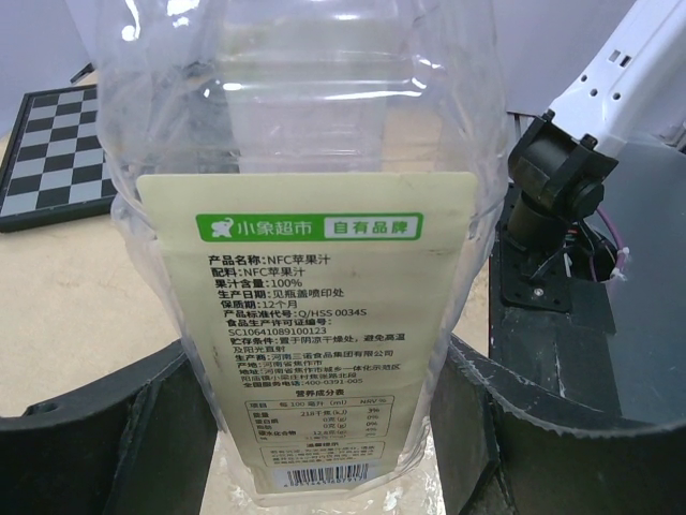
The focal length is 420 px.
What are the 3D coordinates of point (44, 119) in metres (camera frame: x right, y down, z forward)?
(-0.445, -0.206, 0.602)

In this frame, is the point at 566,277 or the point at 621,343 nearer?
the point at 621,343

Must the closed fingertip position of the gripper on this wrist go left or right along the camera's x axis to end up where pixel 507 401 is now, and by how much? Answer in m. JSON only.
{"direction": "right", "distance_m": 0.038}

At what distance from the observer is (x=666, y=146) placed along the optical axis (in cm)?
63.2

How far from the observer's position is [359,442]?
0.400 feet

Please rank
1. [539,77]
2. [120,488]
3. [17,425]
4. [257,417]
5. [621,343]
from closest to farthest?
[17,425]
[120,488]
[257,417]
[621,343]
[539,77]

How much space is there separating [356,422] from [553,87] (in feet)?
2.248

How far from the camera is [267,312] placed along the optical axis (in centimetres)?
8.4

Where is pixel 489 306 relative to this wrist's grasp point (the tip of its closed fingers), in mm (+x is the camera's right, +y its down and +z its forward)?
(154, 23, 288)

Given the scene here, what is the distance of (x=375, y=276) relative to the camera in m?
0.079

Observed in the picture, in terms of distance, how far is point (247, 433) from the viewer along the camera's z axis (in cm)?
11.6

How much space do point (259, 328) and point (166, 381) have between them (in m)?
0.026

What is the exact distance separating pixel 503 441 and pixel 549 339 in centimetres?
37.4

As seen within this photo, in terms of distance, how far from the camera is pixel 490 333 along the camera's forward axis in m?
0.414

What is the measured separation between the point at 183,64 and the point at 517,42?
26.19 inches

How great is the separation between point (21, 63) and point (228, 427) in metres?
0.804

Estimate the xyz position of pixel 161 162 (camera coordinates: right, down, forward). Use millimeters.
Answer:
(-31, -16, 67)

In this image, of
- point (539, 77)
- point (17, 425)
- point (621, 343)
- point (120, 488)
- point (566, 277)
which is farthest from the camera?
point (539, 77)

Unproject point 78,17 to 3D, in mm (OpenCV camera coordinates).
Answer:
(-475, -426, 724)

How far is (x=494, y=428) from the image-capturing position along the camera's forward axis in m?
0.079

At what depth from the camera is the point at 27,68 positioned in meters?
0.662

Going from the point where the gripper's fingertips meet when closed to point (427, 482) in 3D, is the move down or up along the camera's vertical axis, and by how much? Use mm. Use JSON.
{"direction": "down", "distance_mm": 149}

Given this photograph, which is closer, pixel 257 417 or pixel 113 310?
pixel 257 417

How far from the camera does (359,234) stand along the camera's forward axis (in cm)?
7.3

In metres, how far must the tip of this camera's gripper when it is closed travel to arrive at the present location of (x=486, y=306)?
0.327

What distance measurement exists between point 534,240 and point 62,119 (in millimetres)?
664

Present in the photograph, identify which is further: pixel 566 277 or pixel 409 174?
pixel 566 277
